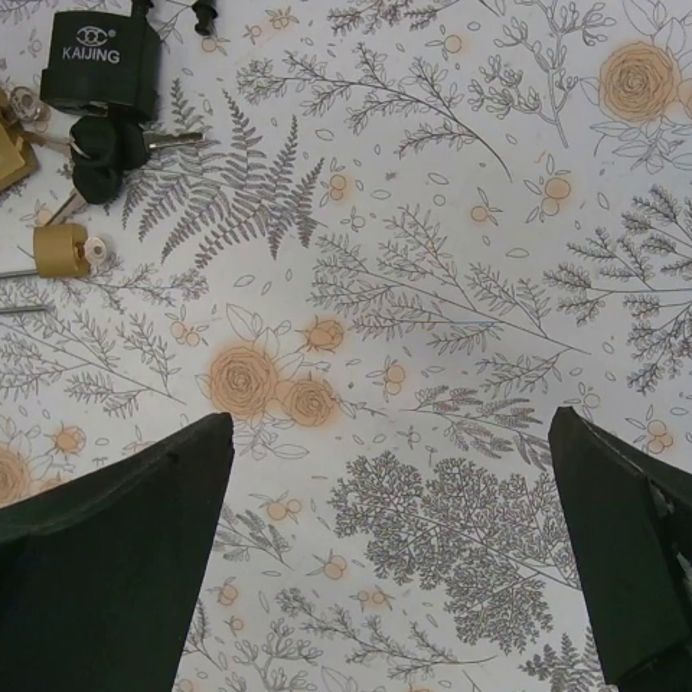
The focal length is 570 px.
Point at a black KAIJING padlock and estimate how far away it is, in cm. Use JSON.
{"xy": [103, 65], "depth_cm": 29.1}
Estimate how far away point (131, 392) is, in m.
0.333
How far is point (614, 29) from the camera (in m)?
0.285
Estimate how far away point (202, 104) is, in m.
0.314
